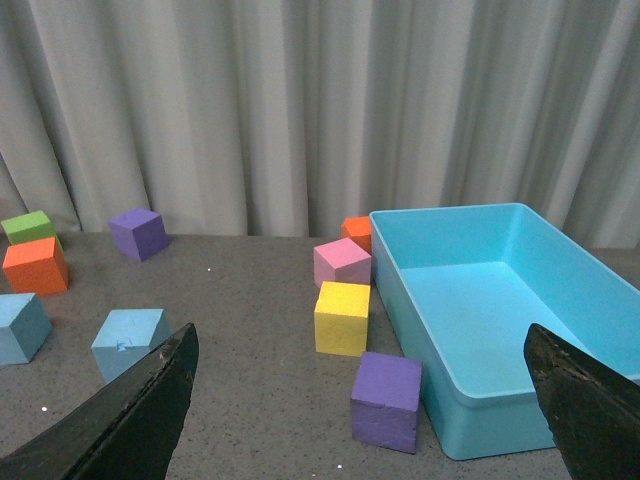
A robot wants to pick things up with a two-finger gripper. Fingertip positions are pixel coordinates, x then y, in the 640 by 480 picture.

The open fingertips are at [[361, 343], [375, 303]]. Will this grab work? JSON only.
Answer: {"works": false, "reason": "blocked"}

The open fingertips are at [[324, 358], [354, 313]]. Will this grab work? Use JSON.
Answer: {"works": false, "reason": "finger_hits_object"}

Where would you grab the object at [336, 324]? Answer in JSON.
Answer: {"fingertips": [[310, 315], [376, 321]]}

